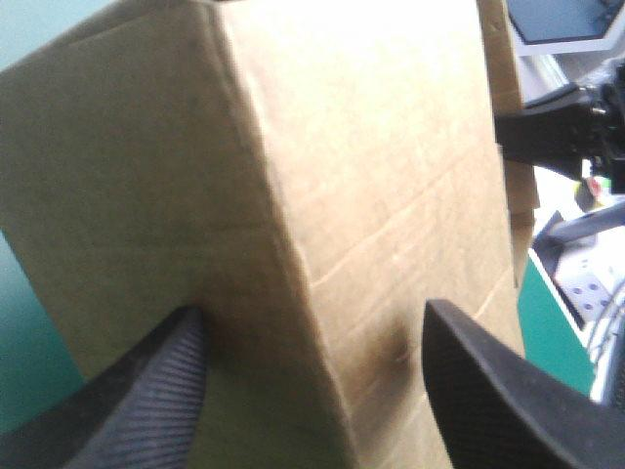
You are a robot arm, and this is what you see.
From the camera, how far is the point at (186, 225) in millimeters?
108
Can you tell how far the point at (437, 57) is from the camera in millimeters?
159
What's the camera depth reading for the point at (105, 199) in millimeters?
122
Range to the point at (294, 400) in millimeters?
113
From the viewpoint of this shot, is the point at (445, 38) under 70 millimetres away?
No.
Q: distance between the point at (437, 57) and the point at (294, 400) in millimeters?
115
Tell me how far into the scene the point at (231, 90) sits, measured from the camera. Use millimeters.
86
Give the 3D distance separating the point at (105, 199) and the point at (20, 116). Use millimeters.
34
